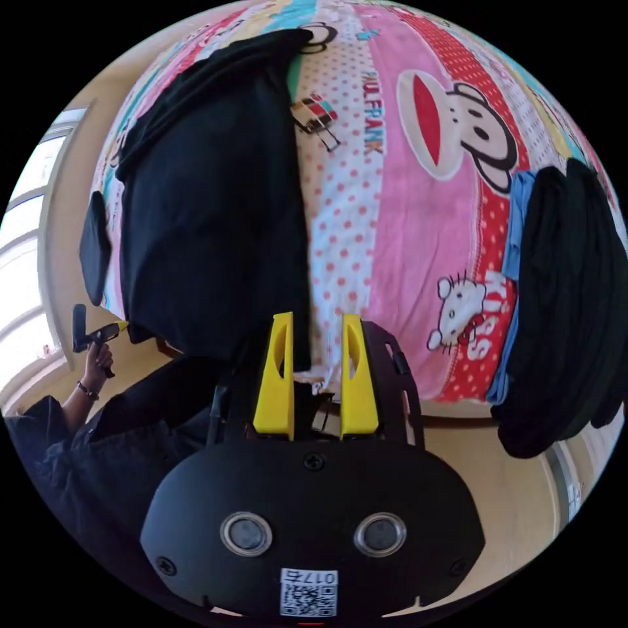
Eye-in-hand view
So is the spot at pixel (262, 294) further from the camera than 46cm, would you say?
no
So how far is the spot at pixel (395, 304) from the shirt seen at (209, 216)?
approx. 24.5cm
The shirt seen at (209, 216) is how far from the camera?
approx. 19.1cm
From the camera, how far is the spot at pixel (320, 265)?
approx. 18.9cm
